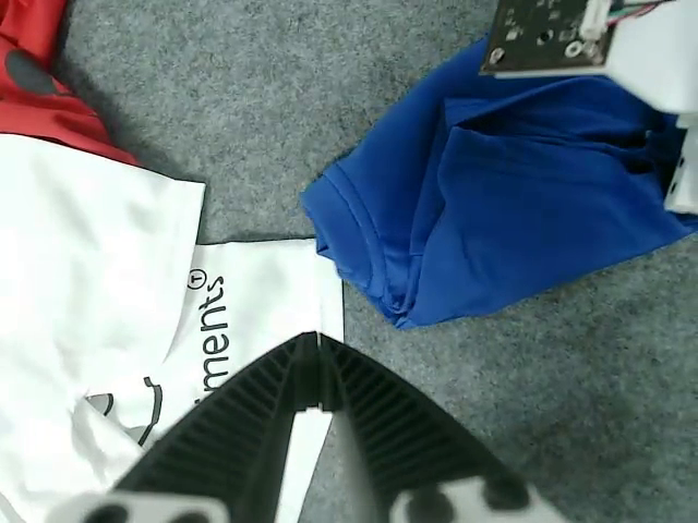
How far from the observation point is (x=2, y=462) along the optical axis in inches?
9.09

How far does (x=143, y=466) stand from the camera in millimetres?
84

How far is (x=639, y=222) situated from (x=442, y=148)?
97mm

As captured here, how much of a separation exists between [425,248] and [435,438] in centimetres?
15.7

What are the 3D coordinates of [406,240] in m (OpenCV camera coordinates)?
(0.030, -0.011, 0.249)

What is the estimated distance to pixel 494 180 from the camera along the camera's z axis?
238 mm

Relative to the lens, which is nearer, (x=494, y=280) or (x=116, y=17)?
(x=494, y=280)

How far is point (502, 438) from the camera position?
25.2cm

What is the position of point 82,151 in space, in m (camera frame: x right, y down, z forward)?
(-0.130, -0.054, 0.243)

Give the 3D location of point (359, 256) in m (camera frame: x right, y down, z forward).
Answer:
(0.006, -0.003, 0.249)

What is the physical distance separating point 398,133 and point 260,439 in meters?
0.18

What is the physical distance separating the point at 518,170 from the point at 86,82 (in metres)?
0.24

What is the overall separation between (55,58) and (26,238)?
11.6 centimetres

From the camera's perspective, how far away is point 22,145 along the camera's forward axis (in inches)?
9.30

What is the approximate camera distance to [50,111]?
0.802 feet

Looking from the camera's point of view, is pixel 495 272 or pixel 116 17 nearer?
pixel 495 272

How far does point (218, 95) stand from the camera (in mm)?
271

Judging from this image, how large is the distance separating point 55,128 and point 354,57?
0.503 ft

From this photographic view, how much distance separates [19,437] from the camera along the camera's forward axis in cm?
23.2

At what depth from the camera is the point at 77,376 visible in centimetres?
23.4
